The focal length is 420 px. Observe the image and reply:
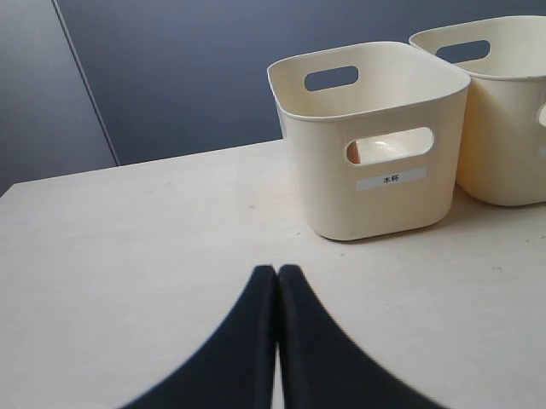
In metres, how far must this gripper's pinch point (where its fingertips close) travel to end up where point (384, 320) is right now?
0.27

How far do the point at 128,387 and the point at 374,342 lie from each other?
19.9 centimetres

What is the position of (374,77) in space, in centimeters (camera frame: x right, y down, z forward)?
(15.0, -15.7, 61.0)

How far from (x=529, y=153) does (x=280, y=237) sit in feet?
0.89

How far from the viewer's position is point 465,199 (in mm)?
497

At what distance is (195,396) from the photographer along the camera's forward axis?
0.197ft

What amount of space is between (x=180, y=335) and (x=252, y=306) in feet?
1.03

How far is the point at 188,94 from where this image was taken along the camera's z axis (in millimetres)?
1043

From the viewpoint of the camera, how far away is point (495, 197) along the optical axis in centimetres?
46.5

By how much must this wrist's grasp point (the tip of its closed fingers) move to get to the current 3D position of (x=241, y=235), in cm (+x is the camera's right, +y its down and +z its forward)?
(-3.7, 2.7, 37.5)

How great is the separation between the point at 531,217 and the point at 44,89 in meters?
0.97

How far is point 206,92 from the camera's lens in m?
1.04

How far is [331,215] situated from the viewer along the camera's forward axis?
0.44 m

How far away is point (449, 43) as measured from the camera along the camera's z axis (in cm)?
60.6

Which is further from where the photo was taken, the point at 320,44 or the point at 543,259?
the point at 320,44

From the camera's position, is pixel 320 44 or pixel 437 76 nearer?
pixel 437 76

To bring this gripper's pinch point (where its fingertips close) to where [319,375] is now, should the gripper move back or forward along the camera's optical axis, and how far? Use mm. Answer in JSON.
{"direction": "back", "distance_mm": 53}

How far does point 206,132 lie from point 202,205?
550 millimetres

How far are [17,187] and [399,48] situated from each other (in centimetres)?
64.3

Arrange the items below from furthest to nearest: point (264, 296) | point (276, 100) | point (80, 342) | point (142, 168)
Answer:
point (142, 168)
point (276, 100)
point (80, 342)
point (264, 296)

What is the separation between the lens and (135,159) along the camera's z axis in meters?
1.11

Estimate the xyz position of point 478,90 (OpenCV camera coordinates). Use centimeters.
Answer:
(20.7, -9.5, 42.4)

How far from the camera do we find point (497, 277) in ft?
1.25

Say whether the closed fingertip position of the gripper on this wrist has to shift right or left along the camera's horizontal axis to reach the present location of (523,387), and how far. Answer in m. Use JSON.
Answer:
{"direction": "right", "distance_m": 0.169}

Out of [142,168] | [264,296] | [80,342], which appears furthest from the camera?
[142,168]

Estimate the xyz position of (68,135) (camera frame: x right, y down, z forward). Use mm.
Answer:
(-485, -121, 1013)

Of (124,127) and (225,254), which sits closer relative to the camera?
(225,254)
